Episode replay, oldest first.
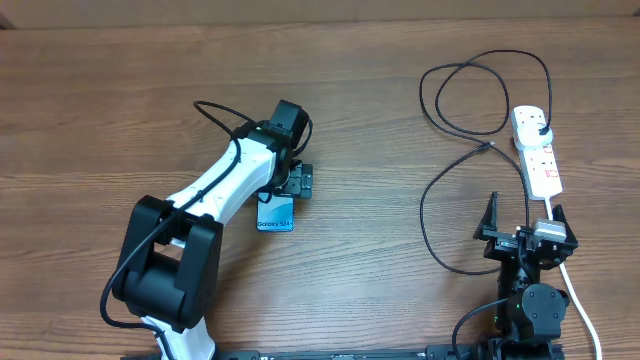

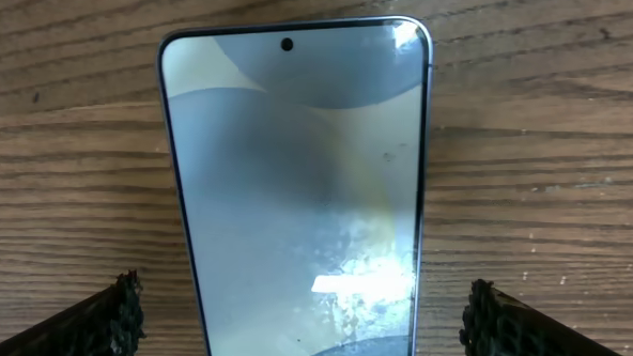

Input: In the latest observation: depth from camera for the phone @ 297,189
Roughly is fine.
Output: Looking through the camera, the phone @ 297,189 is about 104 millimetres away.
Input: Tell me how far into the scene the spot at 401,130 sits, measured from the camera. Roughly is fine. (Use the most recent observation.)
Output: The distance from the camera to the spot at 401,130 is 99 millimetres.
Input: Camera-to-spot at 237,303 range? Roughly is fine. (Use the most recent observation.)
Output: From where the picture was taken, the spot at 237,303 is about 119 millimetres away.
